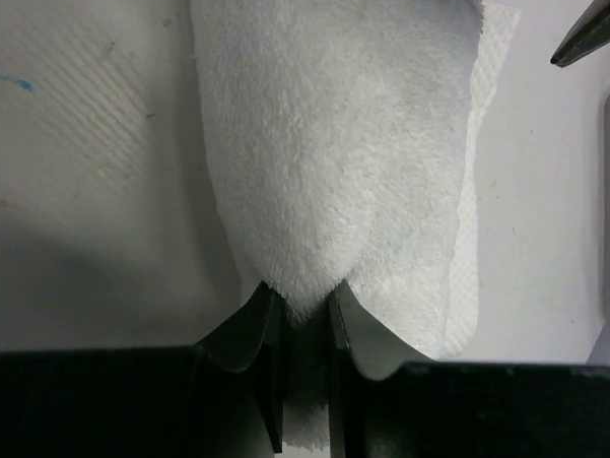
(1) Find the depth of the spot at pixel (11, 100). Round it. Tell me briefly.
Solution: Roughly 12 cm.
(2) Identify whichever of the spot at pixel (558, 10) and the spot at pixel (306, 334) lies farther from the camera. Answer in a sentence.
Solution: That's the spot at pixel (558, 10).
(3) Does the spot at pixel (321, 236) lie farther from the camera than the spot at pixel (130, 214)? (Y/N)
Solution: N
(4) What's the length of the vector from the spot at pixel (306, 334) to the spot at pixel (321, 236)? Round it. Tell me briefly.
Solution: approx 3 cm
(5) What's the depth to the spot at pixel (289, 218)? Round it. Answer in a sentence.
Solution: It's roughly 12 cm from the lens.
